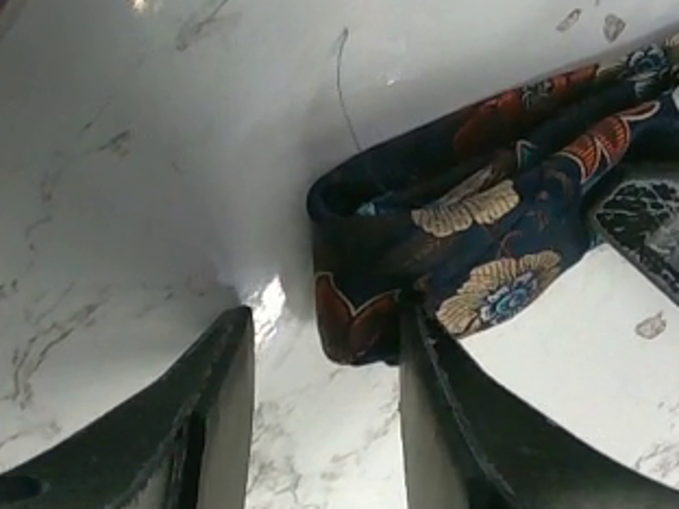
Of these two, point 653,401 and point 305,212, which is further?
point 653,401

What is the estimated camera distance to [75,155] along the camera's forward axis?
0.404ft

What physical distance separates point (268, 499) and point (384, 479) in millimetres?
29

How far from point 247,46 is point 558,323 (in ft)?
0.345

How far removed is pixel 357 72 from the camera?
0.139 m

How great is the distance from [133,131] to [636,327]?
0.461 feet

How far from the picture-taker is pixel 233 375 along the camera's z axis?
0.118 metres

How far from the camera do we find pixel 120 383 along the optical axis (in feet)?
0.482

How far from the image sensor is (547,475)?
0.080 meters

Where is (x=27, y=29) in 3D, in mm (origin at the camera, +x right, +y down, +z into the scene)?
(-41, -30, 111)

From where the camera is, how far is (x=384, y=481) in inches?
7.67

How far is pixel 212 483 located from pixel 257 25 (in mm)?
67

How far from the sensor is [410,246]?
0.455 feet

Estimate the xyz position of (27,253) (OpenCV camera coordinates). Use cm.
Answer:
(-4.7, 0.0, 12.7)

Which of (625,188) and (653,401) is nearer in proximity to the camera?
(625,188)

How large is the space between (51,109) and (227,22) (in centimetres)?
2.8

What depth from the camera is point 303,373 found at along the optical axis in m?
0.166

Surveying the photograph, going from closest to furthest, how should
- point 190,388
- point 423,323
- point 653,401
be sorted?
point 190,388 → point 423,323 → point 653,401

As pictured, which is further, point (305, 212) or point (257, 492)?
point (257, 492)

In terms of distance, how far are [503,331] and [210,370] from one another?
0.093m

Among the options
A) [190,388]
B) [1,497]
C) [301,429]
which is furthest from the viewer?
[301,429]

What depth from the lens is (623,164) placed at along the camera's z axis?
0.158 metres

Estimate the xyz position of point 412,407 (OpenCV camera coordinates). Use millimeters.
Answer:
(10, 22, 125)
